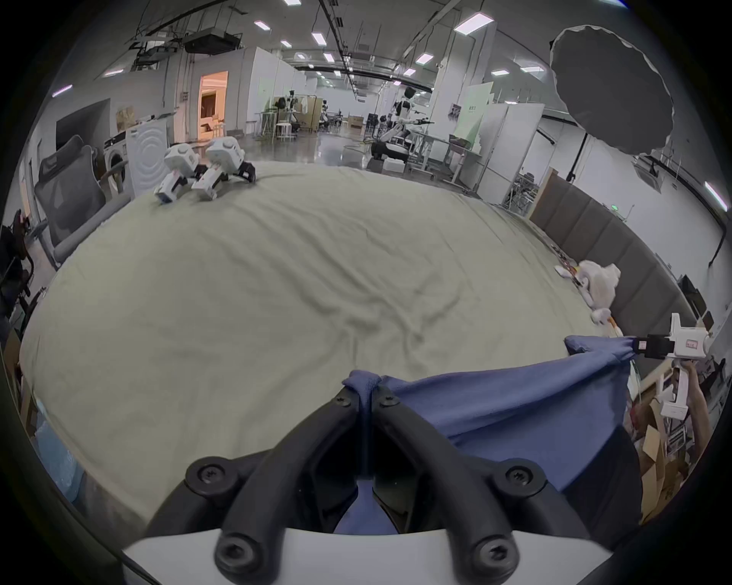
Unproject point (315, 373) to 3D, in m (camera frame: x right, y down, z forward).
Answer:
(-0.056, 0.090, 0.224)

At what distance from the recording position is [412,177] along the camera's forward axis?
10.107 ft

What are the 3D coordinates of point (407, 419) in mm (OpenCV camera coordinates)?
(16, 48, 73)

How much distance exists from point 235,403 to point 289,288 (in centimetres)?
17.8

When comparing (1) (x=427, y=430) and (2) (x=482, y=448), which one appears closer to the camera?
(1) (x=427, y=430)

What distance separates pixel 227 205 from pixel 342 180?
0.42 m

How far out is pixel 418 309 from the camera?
1.079 feet

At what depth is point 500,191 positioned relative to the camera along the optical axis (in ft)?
7.87

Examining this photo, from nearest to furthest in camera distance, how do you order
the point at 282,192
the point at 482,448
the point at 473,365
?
the point at 482,448, the point at 473,365, the point at 282,192

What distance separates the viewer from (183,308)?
0.777 feet

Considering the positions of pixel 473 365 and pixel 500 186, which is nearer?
pixel 473 365

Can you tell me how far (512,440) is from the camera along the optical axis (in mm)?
147

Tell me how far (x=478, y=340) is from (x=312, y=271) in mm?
287

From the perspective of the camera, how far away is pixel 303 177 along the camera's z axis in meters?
0.69

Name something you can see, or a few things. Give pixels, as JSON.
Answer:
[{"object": "shirt", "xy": [514, 408]}]

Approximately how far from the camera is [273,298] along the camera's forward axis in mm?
288

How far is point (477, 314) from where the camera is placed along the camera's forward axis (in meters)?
0.35

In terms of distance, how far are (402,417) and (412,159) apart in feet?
15.71
